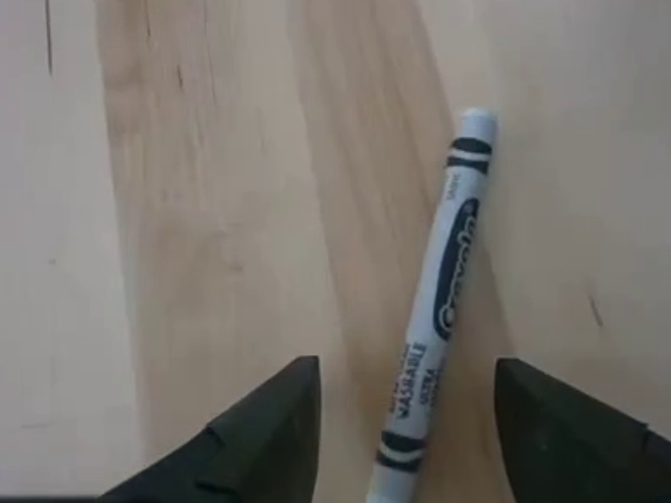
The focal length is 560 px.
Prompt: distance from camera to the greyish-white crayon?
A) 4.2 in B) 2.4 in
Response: A) 4.2 in

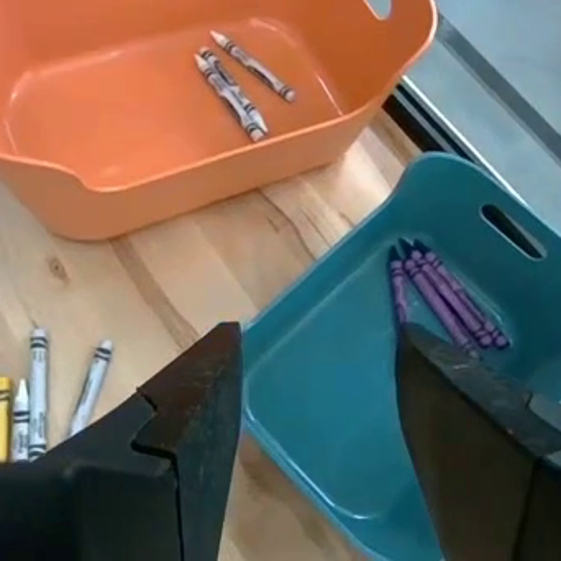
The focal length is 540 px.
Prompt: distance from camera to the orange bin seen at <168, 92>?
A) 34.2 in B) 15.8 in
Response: B) 15.8 in

